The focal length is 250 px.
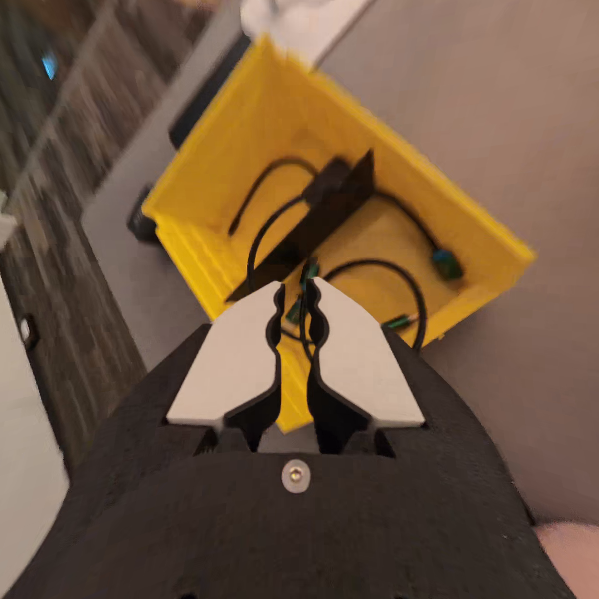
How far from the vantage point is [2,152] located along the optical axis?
7.988 feet

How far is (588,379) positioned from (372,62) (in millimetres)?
375

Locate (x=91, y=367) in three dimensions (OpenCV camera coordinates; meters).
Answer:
(-1.468, 0.481, 1.774)

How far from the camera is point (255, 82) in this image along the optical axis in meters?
0.244

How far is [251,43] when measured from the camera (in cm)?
34.8

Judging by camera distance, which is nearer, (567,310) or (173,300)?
(567,310)

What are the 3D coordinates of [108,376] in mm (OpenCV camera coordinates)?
(-1285, 519, 1691)

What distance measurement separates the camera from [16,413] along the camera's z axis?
1834mm

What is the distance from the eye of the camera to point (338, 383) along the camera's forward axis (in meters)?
0.073

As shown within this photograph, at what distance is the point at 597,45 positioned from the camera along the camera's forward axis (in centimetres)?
20.8

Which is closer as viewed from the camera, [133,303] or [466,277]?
[466,277]

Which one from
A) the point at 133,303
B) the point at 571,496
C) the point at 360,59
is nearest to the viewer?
the point at 571,496

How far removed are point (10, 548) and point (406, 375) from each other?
8.704ft

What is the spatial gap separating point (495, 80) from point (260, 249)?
291mm

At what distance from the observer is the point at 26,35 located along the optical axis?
7.363 ft

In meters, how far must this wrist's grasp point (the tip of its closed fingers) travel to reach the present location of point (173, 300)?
0.327

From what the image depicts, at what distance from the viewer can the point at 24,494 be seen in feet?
5.378

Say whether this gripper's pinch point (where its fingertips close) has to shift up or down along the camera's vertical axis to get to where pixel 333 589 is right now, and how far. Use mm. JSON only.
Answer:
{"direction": "down", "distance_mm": 51}

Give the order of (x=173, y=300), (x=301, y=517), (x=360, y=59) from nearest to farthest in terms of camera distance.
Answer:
(x=301, y=517) → (x=360, y=59) → (x=173, y=300)

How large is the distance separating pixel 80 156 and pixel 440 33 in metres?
2.489

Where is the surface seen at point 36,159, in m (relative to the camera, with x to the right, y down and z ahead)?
(-2.247, -1.194, 2.144)

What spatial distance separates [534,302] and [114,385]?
2112 millimetres

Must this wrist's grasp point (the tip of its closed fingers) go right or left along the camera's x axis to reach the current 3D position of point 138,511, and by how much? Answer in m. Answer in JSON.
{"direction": "left", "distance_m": 0.027}

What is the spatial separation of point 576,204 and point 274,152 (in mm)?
304

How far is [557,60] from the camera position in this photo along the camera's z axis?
21.8cm

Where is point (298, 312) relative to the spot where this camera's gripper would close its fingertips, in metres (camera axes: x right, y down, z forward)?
(-0.001, 0.024, 0.155)

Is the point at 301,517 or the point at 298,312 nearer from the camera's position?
the point at 301,517
